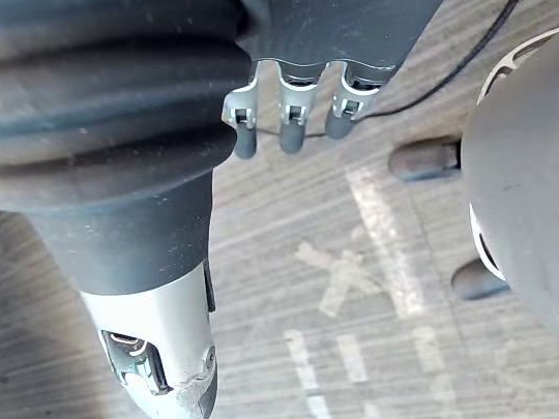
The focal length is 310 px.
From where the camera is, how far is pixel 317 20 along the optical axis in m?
0.087

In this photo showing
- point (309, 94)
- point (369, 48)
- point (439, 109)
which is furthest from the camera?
point (439, 109)

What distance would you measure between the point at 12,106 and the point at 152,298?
0.037 m

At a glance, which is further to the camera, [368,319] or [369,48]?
[368,319]

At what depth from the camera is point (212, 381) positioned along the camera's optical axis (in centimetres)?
8.8

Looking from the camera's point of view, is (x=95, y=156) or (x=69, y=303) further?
(x=69, y=303)

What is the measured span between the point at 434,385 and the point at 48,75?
811 mm

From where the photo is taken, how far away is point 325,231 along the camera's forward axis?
26.67 inches

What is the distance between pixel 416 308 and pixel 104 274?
69.5 centimetres

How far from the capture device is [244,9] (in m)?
0.067

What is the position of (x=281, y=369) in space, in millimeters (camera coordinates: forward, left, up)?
(769, -3, -399)

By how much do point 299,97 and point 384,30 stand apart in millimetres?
60

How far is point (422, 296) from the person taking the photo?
25.19 inches

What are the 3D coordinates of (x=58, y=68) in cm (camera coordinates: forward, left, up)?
(4.1, 3.0, 1.9)

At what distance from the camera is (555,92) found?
0.556 ft

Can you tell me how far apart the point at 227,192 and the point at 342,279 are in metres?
0.325

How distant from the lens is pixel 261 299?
0.754 metres

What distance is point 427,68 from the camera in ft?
1.887

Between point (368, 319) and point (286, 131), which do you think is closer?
point (286, 131)

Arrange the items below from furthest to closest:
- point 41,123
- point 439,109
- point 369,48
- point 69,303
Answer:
point 69,303 > point 439,109 > point 369,48 > point 41,123

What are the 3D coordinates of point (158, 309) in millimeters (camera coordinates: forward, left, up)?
(59, 23, -19)

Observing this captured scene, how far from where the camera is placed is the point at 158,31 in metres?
0.047

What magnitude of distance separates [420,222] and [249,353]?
20.29 inches
